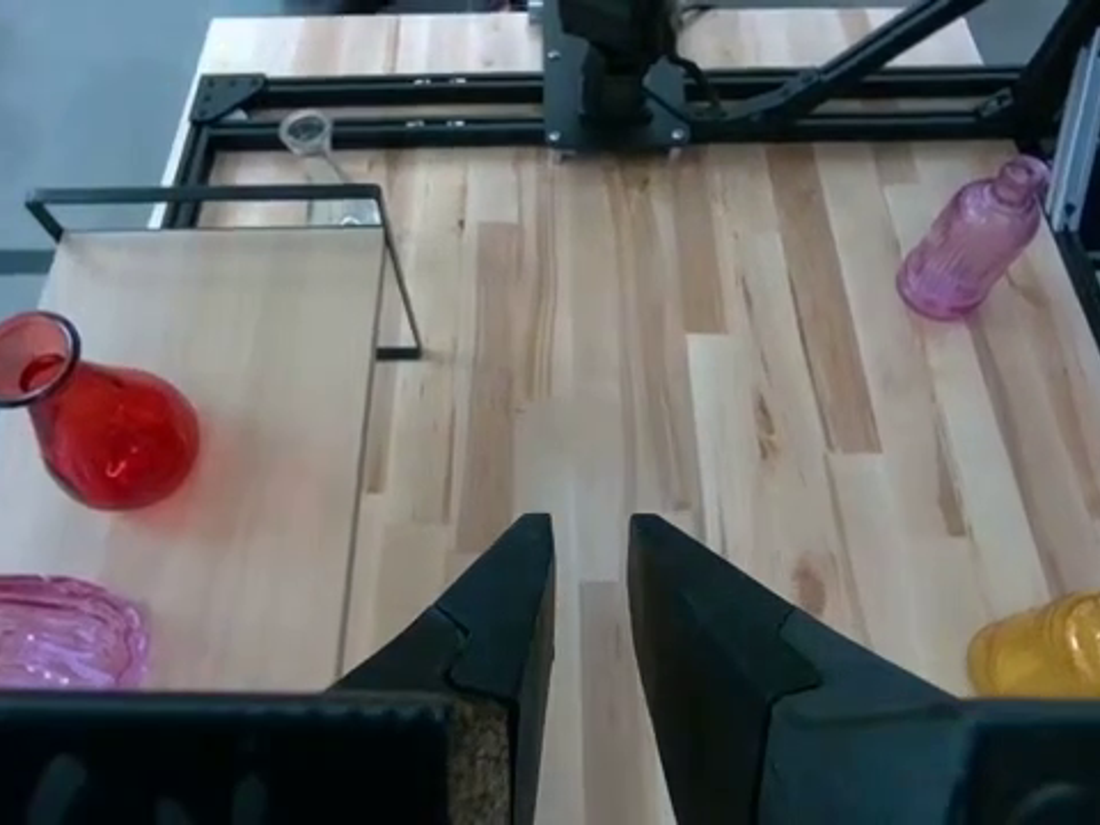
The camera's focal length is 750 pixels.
1. the pink vase at pixel column 981, row 230, width
5.9 centimeters
2. What's the depth to the pink vase at pixel column 981, row 230?
51.1 centimeters
3. Give me the longest visible dimension of the pink vase at pixel column 981, row 230.
13.3 centimeters
